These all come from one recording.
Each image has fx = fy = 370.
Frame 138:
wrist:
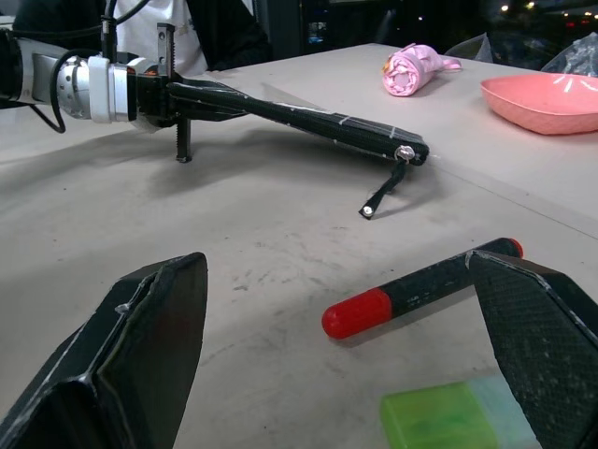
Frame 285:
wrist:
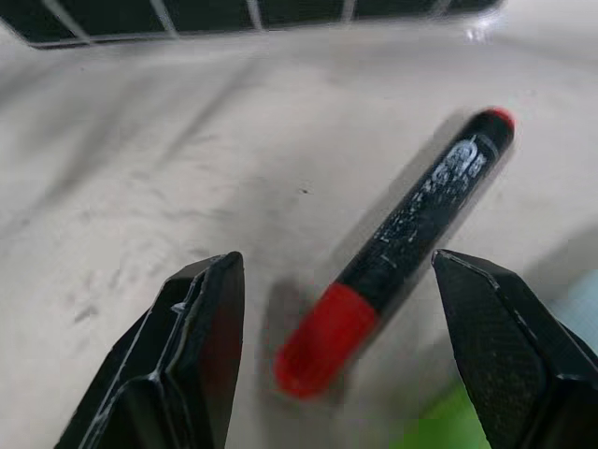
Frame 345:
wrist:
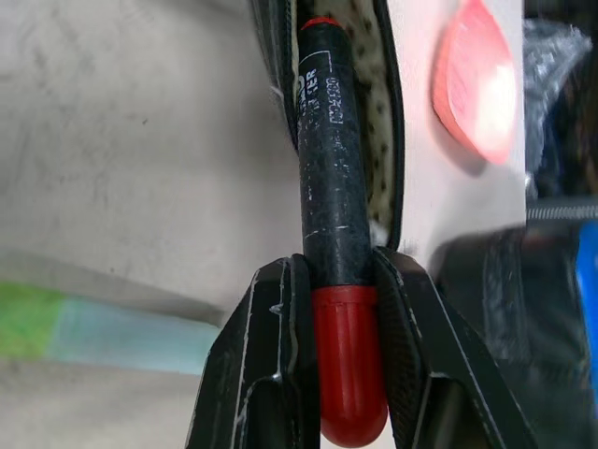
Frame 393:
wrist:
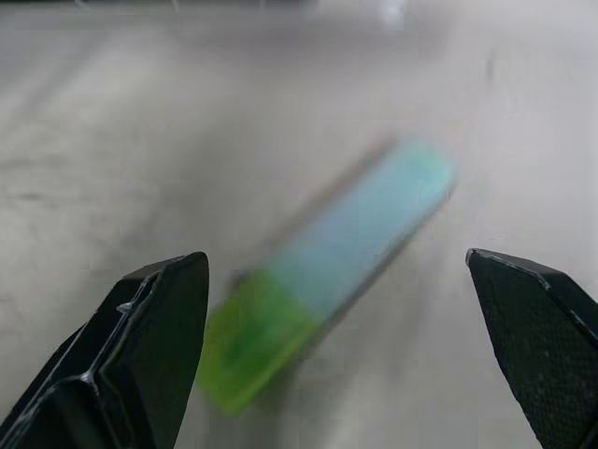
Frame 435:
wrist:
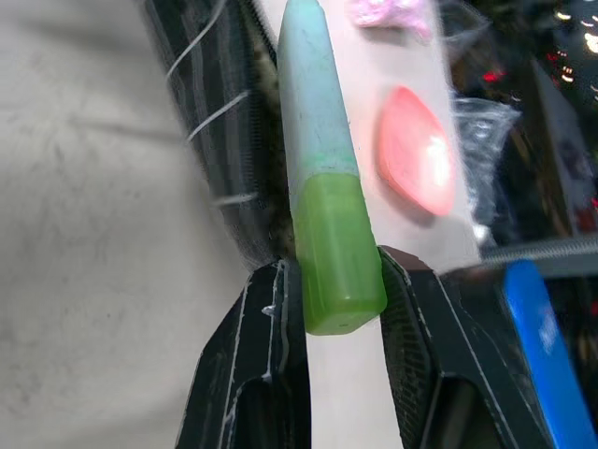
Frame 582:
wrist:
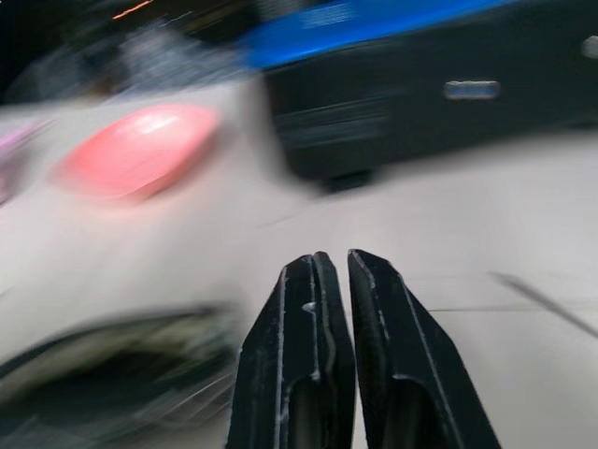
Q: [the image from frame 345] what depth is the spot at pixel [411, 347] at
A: The depth of the spot at pixel [411, 347] is 0.063m.
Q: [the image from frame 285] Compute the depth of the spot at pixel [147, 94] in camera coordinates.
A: The depth of the spot at pixel [147, 94] is 0.180m.
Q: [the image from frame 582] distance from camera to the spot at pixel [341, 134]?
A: Along the camera's viewing axis, the spot at pixel [341, 134] is 0.306m out.
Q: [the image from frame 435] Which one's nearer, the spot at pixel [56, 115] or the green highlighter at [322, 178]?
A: Weighing the spot at pixel [56, 115] against the green highlighter at [322, 178] for camera distance, the nearer is the green highlighter at [322, 178].
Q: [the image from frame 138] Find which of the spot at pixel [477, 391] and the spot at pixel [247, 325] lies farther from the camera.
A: From the camera's viewpoint, the farther of the spot at pixel [477, 391] and the spot at pixel [247, 325] is the spot at pixel [247, 325].
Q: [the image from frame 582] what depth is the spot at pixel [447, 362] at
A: The picture puts the spot at pixel [447, 362] at a depth of 0.062m.
